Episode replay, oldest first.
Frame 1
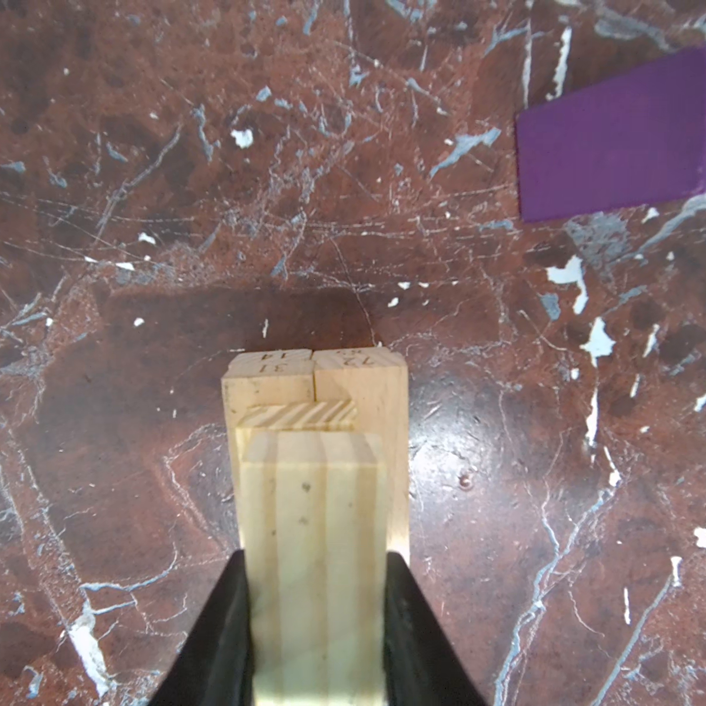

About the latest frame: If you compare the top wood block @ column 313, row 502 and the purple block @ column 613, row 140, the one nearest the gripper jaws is the top wood block.
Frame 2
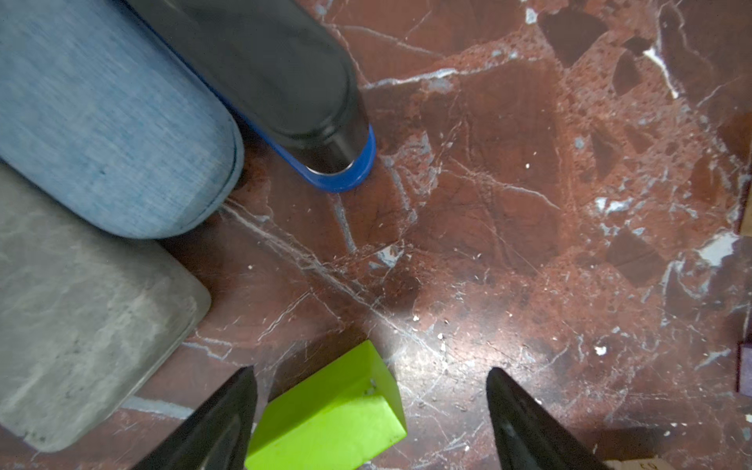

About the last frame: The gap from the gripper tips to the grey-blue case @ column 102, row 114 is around 5 inches.
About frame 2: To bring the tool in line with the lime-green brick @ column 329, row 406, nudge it left.
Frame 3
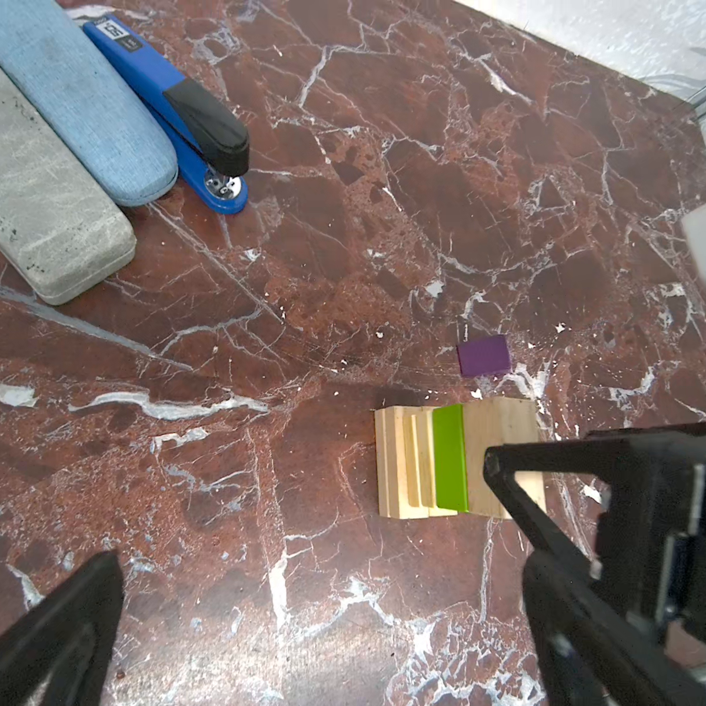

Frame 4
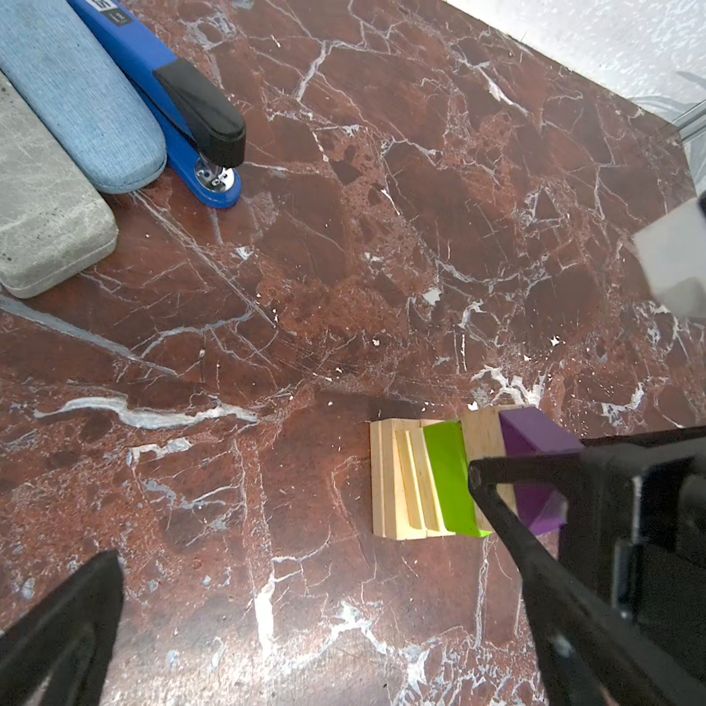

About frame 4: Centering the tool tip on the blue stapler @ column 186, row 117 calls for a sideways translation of 3 inches left.
